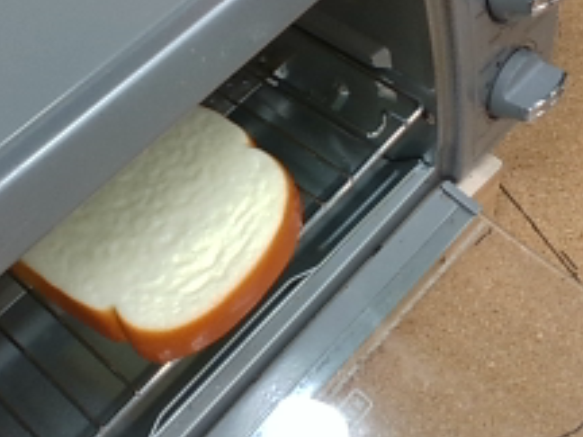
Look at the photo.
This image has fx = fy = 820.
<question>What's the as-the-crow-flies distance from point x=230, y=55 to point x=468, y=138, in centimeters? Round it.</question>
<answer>17</answer>
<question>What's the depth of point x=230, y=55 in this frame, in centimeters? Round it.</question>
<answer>27</answer>
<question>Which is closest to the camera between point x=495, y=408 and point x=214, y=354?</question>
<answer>point x=214, y=354</answer>
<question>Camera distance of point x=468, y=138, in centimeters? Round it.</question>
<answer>40</answer>
